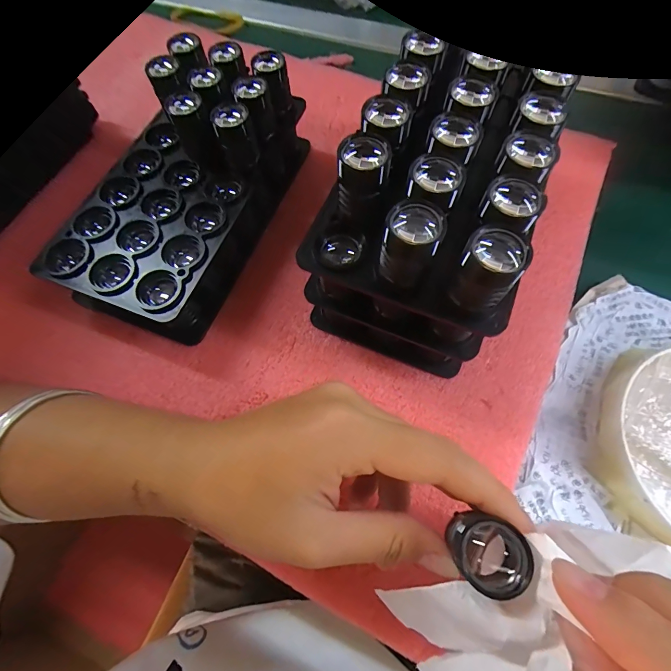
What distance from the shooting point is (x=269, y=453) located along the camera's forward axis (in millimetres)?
132

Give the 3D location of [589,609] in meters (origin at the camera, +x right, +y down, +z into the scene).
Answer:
(0.064, 0.069, 0.087)

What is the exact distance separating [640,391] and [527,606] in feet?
0.507

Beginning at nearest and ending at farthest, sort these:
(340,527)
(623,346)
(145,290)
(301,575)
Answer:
(340,527) → (301,575) → (145,290) → (623,346)

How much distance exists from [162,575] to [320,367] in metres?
0.886

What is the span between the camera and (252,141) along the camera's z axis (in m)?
0.217

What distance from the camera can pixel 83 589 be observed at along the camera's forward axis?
0.726 meters

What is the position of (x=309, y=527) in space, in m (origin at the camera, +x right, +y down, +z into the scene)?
(-0.009, 0.070, 0.125)

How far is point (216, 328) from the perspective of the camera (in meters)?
0.228

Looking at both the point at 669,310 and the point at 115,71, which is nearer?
the point at 669,310

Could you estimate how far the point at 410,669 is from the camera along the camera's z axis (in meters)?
0.341

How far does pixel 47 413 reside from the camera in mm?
165

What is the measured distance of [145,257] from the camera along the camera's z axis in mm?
204

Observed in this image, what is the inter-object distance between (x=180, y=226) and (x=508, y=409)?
8.94 inches

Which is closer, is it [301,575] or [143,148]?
[301,575]

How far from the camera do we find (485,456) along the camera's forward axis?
7.63 inches

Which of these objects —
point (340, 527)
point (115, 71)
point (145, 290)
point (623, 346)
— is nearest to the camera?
point (340, 527)

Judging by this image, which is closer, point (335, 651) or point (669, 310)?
point (669, 310)

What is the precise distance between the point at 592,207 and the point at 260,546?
0.306 metres

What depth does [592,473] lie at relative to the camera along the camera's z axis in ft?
0.638

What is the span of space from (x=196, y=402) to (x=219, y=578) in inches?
13.60

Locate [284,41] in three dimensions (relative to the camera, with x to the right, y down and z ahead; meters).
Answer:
(-0.054, -0.315, 0.367)
